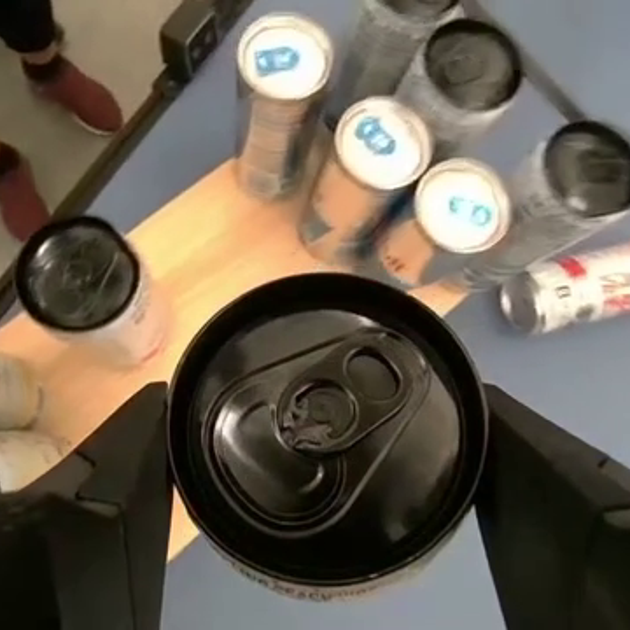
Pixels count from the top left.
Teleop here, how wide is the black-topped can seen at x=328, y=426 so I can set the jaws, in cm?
5.2 centimetres

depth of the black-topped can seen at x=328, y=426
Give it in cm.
9.1 centimetres

